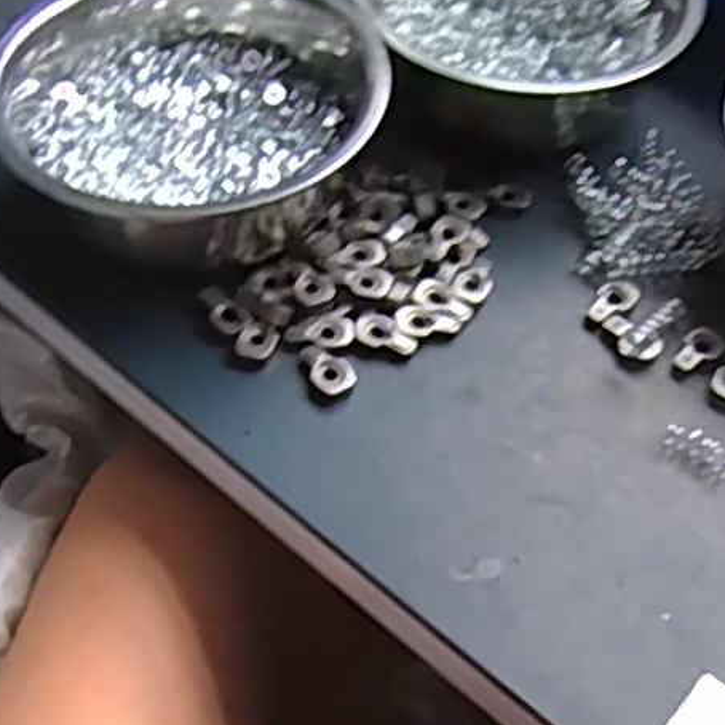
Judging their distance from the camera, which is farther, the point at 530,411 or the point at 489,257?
the point at 489,257

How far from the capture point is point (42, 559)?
1.717 ft

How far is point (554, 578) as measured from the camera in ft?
1.346

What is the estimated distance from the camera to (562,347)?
484 millimetres

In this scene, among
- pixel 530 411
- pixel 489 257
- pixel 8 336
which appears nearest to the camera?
pixel 530 411

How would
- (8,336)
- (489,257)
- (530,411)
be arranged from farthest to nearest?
(8,336) → (489,257) → (530,411)

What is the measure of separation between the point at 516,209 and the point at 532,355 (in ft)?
0.299

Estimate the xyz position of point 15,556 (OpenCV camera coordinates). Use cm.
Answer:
(-17.4, 9.7, 52.5)

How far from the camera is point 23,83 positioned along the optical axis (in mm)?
501

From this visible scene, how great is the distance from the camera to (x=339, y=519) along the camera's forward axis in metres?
0.431

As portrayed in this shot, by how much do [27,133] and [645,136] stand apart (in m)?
0.317

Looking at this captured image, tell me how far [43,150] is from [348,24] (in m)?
0.155

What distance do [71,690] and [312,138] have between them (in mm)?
286

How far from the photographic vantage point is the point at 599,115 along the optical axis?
1.767ft

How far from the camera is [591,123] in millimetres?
539

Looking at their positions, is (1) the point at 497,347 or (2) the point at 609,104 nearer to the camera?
(1) the point at 497,347

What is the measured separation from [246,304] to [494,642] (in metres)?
0.188

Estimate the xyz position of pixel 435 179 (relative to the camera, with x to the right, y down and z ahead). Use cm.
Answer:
(3.8, -9.4, 52.8)

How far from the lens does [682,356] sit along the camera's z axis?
471 mm

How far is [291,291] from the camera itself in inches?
18.96

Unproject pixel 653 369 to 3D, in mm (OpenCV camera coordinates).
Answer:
(135, 3, 475)

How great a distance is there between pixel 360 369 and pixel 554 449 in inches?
3.69
